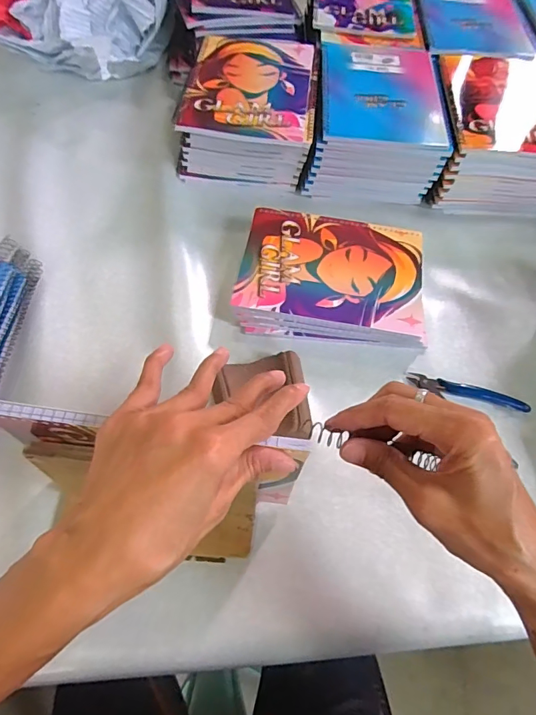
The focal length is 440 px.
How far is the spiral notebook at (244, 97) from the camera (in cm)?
55.0
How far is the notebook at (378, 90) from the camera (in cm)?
55.9
